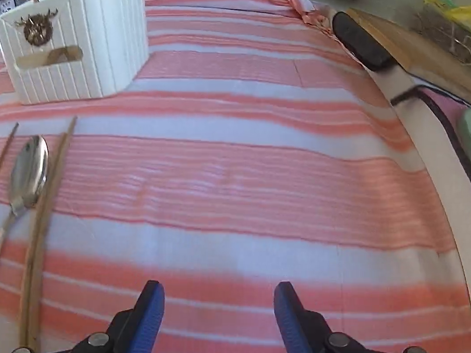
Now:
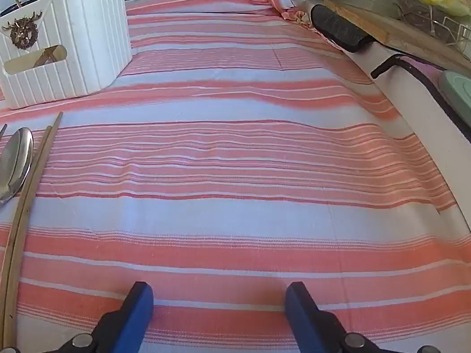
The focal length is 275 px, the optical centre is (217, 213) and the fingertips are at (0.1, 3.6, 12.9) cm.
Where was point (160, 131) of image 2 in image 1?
[178, 151]
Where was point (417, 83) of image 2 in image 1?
[435, 121]
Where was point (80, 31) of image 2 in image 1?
[98, 34]
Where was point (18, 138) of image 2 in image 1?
[32, 146]
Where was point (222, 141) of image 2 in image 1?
[240, 168]
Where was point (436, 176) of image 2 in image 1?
[441, 217]
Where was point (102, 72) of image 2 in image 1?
[118, 76]
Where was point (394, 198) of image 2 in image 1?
[398, 241]
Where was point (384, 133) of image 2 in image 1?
[396, 167]
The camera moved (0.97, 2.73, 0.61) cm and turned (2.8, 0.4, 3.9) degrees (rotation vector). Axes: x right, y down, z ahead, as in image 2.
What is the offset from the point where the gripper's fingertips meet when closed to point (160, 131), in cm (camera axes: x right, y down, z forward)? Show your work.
Match in image 1: (178, 151)
Lens distortion: small
With the camera's turn undone = (178, 151) rotated by (-2.8, -0.4, -3.9) degrees = (173, 168)
Parallax in y = 168 − 131 = 37 px
Pixels from centre = 168 − 213 = -45 px
Depth = (focal length × move down − pixels from centre × move ahead) / parallax = (275 × 2.73 − (-45) × 0.61) / 37 = (750.75 − (-27.45)) / 37 = 778.2 / 37 = 21.0 cm
Right of the camera ≈ -4.6 cm
Down from the camera ≈ -6.6 cm
From the fingertips = (right, down, depth) − fingertips = (-4.6, -6.6, 21.0) − (0.1, 3.6, 12.9) = (-4.7, -10.2, 8.1) cm
Is that point where the fingertips would close? no
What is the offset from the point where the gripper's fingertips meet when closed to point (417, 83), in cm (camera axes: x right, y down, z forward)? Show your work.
Match in image 1: (435, 121)
Lens distortion: too large to triangulate
Depth by eye ≈ 16.6 cm
Right of the camera ≈ 16.8 cm
Down from the camera ≈ -11.0 cm
From the fingertips = (right, down, depth) − fingertips = (16.8, -11.0, 16.6) − (0.1, 3.6, 12.9) = (16.7, -14.6, 3.7) cm
Is that point where the fingertips would close? no
